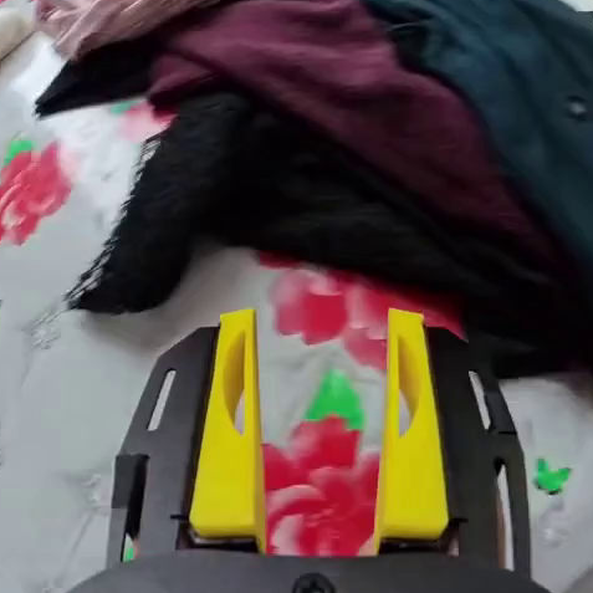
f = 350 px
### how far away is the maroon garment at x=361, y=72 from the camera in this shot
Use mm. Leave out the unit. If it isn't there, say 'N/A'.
276

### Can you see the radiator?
No

